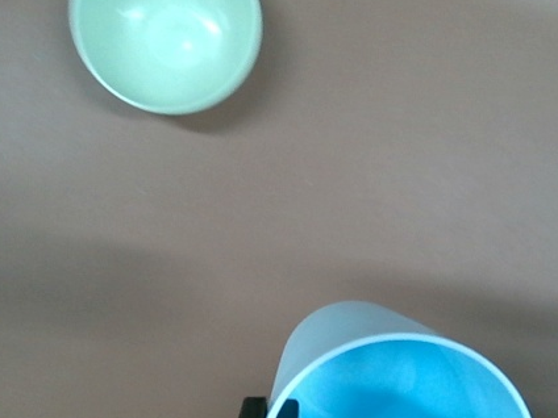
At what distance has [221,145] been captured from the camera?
446 mm

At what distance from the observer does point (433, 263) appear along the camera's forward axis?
458 millimetres

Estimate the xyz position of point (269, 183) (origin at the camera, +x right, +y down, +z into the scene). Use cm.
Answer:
(-0.8, -2.1, 44.9)

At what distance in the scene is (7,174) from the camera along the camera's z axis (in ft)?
1.440

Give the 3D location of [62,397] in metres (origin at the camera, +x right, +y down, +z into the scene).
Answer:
(-0.192, 0.168, 0.445)

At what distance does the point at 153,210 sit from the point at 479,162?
292mm

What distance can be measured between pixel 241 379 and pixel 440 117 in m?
0.294

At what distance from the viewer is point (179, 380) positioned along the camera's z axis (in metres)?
0.450

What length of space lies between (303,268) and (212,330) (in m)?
0.098

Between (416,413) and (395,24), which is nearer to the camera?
(416,413)

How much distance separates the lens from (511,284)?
0.461 m

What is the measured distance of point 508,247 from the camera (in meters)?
0.460

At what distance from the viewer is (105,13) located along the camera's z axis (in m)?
0.411

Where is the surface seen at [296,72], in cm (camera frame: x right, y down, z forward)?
(1.6, -11.5, 44.7)

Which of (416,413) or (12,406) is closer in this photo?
(416,413)

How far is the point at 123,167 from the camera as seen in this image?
0.443 meters

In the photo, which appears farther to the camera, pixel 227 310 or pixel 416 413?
pixel 227 310

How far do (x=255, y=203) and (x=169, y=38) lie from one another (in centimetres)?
15.2

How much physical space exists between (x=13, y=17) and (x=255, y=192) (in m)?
0.241

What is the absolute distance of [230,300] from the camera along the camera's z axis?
45.0cm

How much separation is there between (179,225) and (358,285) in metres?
0.167
